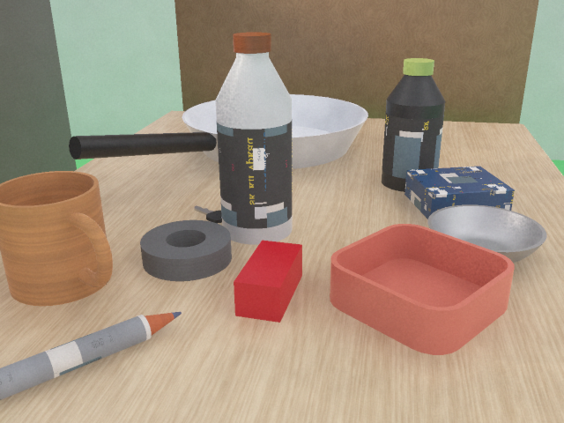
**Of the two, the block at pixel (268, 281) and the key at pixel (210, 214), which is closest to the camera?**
The block

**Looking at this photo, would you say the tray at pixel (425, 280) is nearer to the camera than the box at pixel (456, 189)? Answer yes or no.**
Yes

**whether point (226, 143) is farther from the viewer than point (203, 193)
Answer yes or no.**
No

